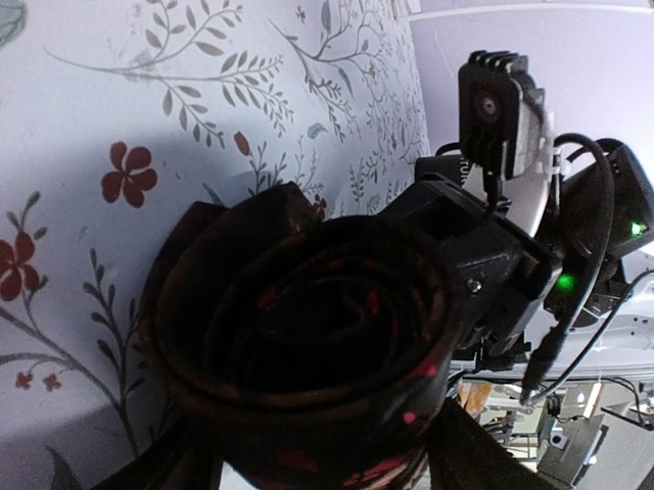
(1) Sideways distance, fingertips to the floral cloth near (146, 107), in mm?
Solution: Something like 46 millimetres left.
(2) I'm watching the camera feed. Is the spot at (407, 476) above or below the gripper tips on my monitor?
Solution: In the shot, the spot at (407, 476) is below the gripper tips.
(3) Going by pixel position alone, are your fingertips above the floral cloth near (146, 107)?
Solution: No.
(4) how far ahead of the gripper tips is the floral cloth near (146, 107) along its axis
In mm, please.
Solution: Around 23 millimetres to go.
